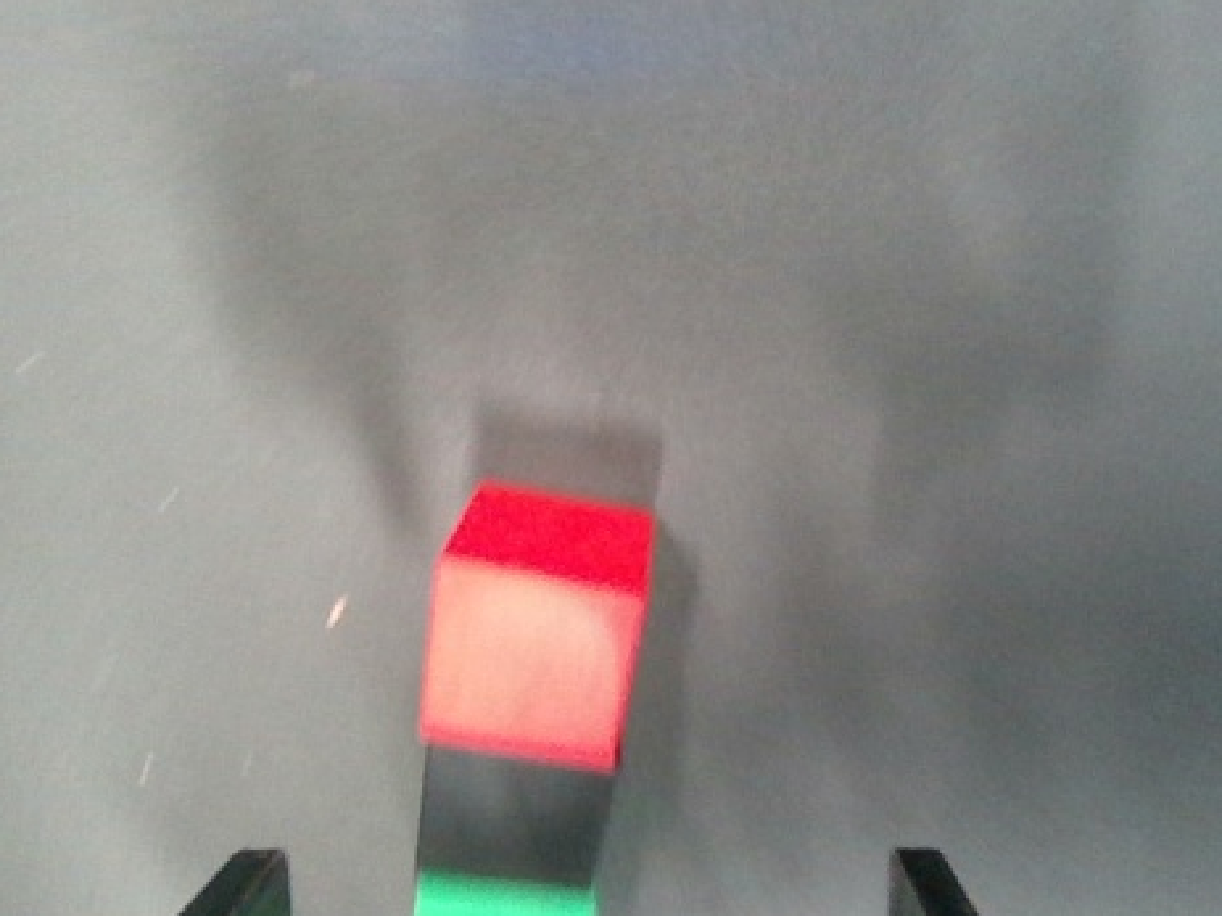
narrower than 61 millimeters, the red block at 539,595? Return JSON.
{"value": true}
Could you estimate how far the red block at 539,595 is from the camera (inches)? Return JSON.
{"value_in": 6.1}
